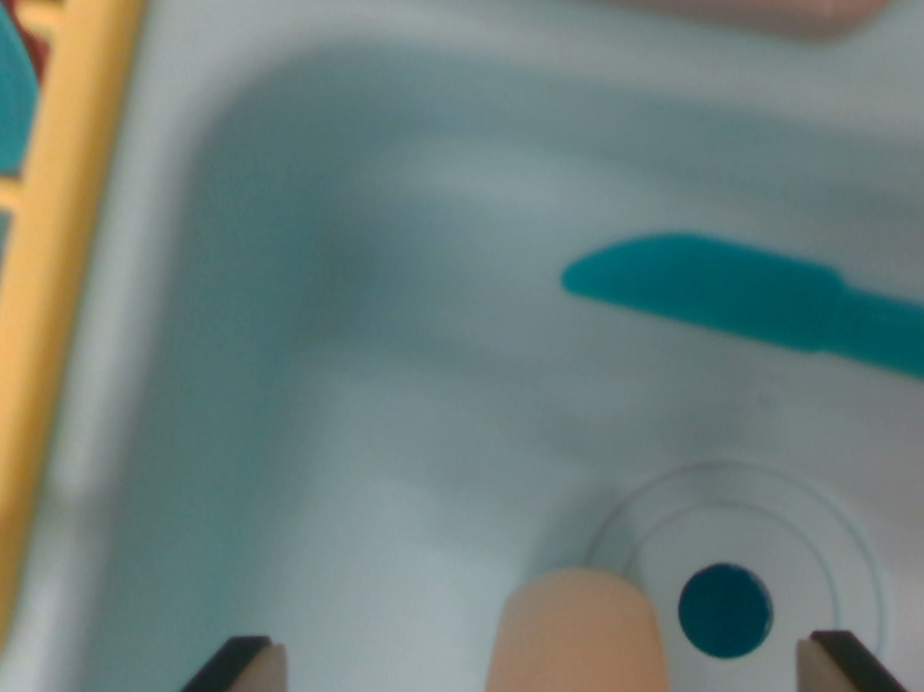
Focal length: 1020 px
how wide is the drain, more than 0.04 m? No.
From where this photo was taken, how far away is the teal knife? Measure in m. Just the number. 0.203
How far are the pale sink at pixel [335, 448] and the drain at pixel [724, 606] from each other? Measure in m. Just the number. 0.083
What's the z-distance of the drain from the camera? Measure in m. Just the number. 0.204
